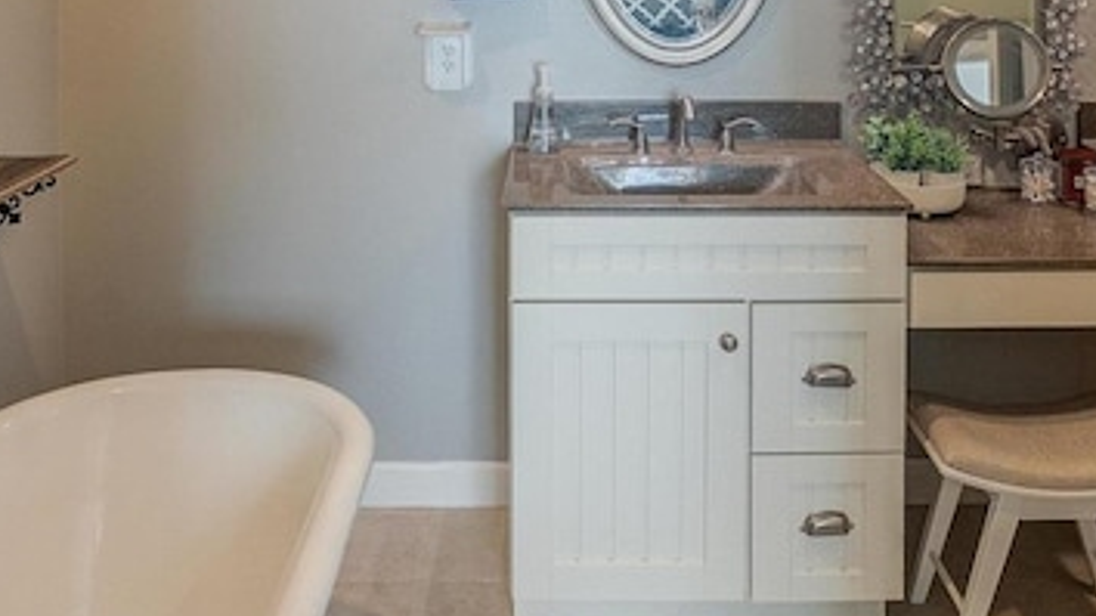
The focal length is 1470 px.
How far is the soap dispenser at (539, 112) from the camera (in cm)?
347.3
